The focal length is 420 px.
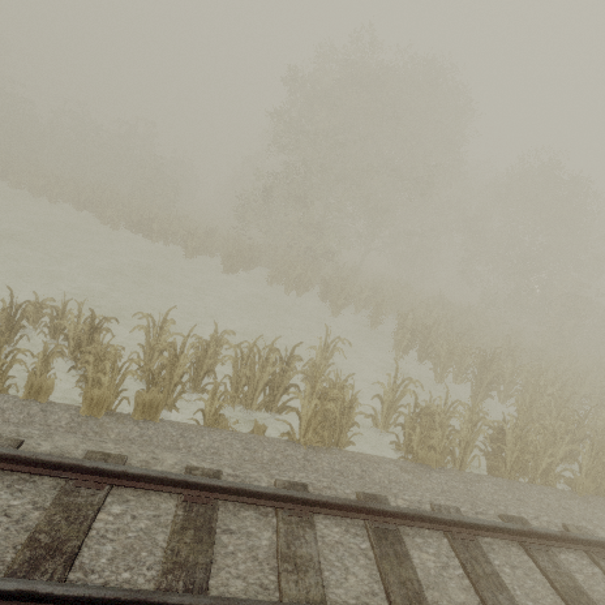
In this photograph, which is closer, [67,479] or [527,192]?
[67,479]

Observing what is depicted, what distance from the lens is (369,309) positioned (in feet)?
75.4

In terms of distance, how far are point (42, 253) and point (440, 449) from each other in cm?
1634

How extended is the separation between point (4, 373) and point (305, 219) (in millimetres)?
16318

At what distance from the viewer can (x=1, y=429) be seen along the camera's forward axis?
5838mm

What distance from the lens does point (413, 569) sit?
17.2ft

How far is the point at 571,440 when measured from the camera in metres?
10.8

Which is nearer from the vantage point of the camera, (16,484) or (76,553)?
(76,553)

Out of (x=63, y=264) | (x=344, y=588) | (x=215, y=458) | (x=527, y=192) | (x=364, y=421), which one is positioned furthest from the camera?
(x=527, y=192)

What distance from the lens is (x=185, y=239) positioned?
23999mm

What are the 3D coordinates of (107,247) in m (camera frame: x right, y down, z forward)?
(-9.44, -2.84, 21.23)

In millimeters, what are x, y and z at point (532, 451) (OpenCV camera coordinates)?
(4772, 3038, 8535)

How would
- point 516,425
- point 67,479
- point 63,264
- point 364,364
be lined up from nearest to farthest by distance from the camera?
point 67,479
point 516,425
point 364,364
point 63,264

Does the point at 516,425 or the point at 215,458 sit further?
the point at 516,425

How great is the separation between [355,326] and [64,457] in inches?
580

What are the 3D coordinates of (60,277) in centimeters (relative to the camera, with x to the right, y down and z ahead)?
(-831, -98, 1527)

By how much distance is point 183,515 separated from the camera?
16.9 ft

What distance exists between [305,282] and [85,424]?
1480cm

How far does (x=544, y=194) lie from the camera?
24494mm

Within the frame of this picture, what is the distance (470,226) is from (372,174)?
9.62 metres

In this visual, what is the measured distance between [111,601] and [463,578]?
3.99 m

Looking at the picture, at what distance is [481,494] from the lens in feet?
24.6

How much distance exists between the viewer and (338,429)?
874cm
